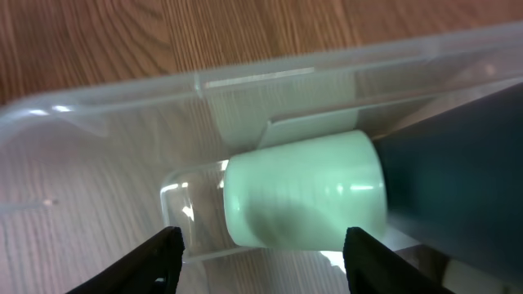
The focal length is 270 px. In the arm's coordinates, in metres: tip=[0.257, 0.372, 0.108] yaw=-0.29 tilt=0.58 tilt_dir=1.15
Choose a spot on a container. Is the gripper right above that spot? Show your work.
Container: at (368, 89)
Spot straight below the gripper: (251, 222)
Offset right in the image ≈ 0.045 m
Offset up in the image ≈ 0.059 m
Image right, in the arm's axes = (cos(yaw), sin(yaw)) = (cos(-0.29), sin(-0.29)) = (0.958, -0.286)
Image up, in the arm's axes = (-sin(yaw), cos(yaw)) = (0.286, 0.958)
Move = offset right × image right + offset up × image up = 0.045 × (0.958, -0.286) + 0.059 × (0.286, 0.958) = (0.060, 0.044) m
New position = tip + move = (0.257, 0.372) + (0.060, 0.044) = (0.317, 0.416) m
Length of the move = √(0.060² + 0.044²) = 0.074 m
Lined up (within 0.02 m)? 0.074 ≥ 0.02, so no
